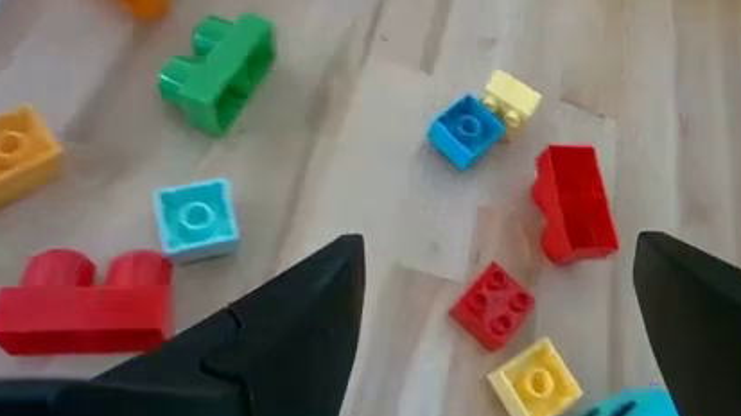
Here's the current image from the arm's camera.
Should a hand pushing the red two-stud plastic block seen at (60, 316) toward the gripper rest on its left side, camera's view?
1) no
2) yes
2)
If the arms must not cross, with one working from the image's left and the other from its right, which object goes to the right arm, the red two-stud plastic block seen at (60, 316) or the green block seen at (207, 83)?
1) the green block
2) the red two-stud plastic block
1)
After an up-down flip of the picture, where would the green block seen at (207, 83) sit relative to the blue block seen at (467, 130): right or left?
1) right
2) left
2)
For the red two-stud plastic block seen at (60, 316) and the blue block seen at (467, 130) to be equally far from the camera by moving only the red two-stud plastic block seen at (60, 316), should the red two-stud plastic block seen at (60, 316) go toward the camera or away from the camera?
1) toward the camera
2) away from the camera
2)
After exchanging the positions of the red two-stud plastic block seen at (60, 316) and the blue block seen at (467, 130), would the camera see the blue block seen at (467, 130) as the nearer of the two?
1) yes
2) no
1)
